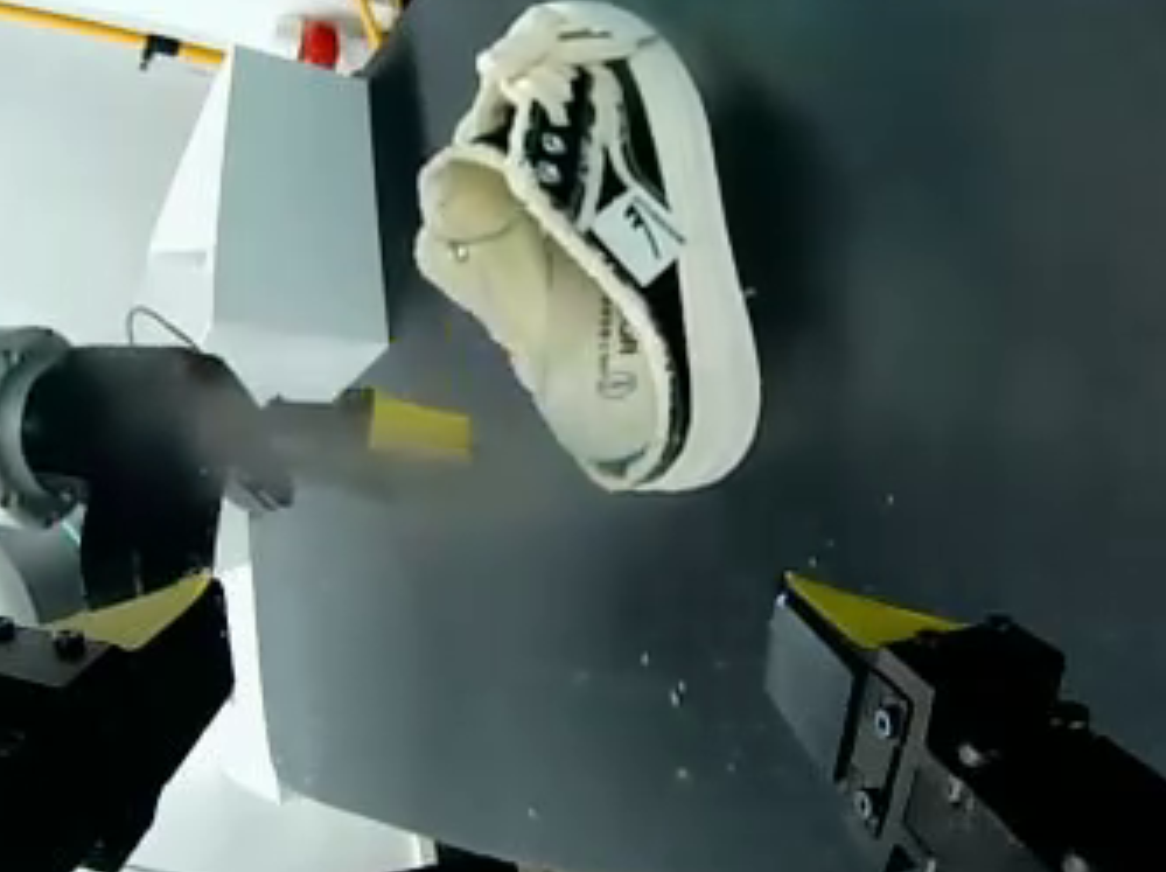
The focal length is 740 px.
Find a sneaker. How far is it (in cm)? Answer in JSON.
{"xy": [575, 218], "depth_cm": 27.8}
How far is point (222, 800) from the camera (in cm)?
140.3
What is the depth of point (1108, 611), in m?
0.157
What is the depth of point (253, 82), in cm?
60.7
